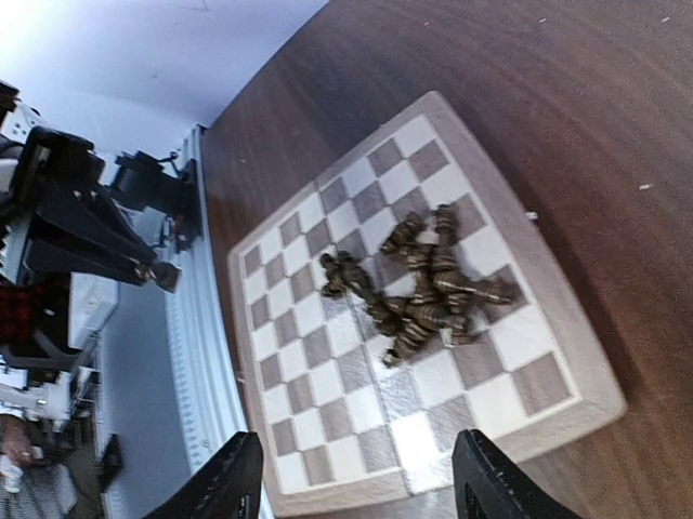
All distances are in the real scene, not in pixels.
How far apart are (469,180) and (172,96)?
63.9 cm

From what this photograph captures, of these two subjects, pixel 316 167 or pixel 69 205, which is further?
pixel 316 167

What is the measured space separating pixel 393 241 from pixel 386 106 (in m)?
0.18

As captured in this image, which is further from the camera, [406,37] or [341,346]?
[406,37]

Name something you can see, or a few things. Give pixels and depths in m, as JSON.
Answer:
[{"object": "board", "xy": [326, 367], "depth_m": 0.278}]

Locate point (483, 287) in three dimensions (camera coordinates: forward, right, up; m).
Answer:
(0.212, 0.079, -0.018)

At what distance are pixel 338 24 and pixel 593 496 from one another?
0.62 metres

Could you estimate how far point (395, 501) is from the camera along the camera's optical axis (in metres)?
0.23

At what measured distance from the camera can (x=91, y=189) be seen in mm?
197

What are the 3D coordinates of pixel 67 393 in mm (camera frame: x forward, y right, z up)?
(780, -810, -390)

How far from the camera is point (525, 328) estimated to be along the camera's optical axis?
0.650 feet

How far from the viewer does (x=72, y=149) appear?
0.589 ft

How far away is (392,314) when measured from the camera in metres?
0.24

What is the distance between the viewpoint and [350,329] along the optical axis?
0.28 m

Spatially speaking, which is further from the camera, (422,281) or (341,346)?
(341,346)

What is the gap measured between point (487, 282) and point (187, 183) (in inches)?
21.43

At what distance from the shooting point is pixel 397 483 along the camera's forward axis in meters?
0.21

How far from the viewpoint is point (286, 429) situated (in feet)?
0.93
